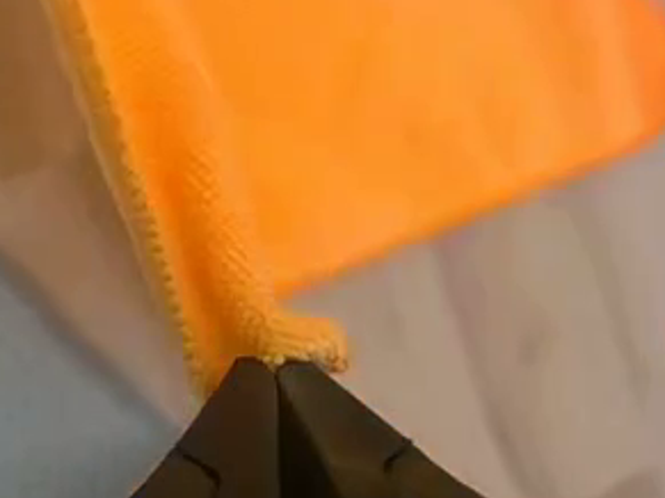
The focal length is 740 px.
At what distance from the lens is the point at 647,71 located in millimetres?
323

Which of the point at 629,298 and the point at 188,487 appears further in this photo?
the point at 629,298

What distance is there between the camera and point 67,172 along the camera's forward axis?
21.6 centimetres

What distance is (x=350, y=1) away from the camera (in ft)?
0.851

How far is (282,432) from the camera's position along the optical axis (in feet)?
0.276

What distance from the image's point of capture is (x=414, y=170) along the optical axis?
0.886 ft

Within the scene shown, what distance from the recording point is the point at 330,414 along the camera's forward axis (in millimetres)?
86

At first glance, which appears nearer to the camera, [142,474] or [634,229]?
[142,474]

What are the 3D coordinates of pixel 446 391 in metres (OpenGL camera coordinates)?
(0.039, -0.050, -0.273)

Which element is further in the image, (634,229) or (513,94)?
(634,229)

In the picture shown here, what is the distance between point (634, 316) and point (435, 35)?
137 millimetres

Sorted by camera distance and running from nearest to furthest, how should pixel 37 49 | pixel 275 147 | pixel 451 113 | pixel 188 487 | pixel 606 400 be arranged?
1. pixel 188 487
2. pixel 37 49
3. pixel 275 147
4. pixel 451 113
5. pixel 606 400

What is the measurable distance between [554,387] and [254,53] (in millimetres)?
167

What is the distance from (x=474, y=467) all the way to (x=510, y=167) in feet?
0.358

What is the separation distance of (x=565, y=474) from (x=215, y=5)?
21.3cm

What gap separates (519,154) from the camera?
0.291 m

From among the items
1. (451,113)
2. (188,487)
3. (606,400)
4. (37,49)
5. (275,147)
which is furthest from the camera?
(606,400)

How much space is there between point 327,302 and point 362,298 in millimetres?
13

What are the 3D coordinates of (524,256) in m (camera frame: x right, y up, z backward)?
(0.069, -0.003, -0.293)

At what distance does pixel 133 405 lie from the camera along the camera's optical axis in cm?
22.1

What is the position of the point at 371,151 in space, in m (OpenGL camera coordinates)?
(0.012, 0.033, -0.262)

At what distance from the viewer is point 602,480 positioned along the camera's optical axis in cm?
30.6

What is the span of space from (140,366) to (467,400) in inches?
4.72
